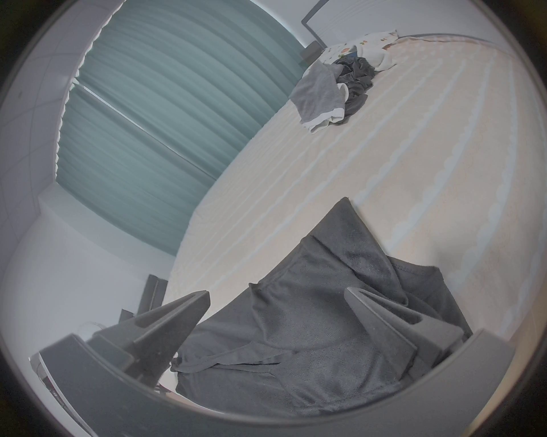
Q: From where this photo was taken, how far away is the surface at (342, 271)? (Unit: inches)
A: Close to 5.5 inches.
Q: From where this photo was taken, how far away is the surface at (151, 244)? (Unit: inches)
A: Close to 77.5 inches.
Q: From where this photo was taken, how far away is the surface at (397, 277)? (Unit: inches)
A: Close to 4.0 inches.
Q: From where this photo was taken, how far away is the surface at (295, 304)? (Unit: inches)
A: Close to 6.3 inches.
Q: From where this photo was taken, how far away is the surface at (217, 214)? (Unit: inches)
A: Close to 26.5 inches.
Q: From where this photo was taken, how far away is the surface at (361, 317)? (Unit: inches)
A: Close to 2.7 inches.
